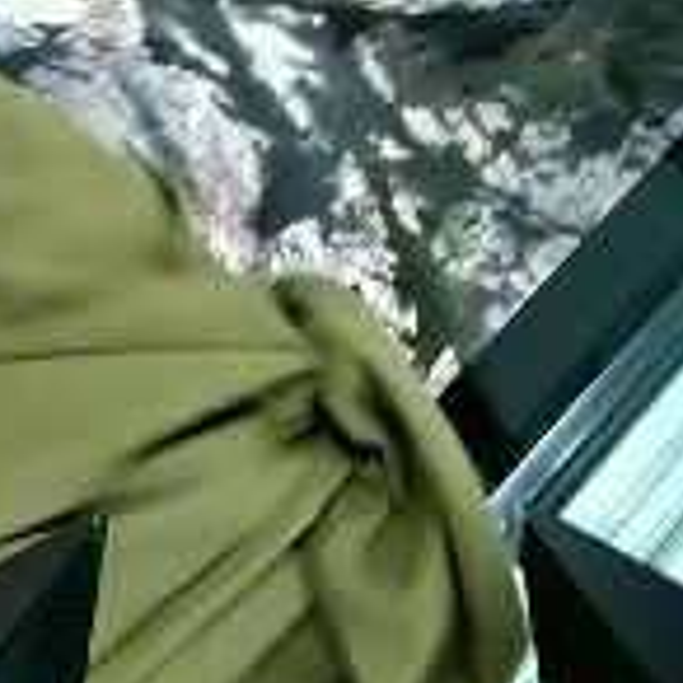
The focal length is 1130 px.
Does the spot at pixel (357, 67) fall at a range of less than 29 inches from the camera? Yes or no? Yes
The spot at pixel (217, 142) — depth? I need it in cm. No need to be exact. 39 centimetres
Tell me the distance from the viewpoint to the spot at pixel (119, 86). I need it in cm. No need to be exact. 38 centimetres
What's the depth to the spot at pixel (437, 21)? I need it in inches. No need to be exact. 16 inches
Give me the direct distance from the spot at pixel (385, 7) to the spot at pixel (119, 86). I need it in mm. 102 millimetres
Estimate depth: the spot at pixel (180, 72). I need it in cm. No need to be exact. 38 centimetres
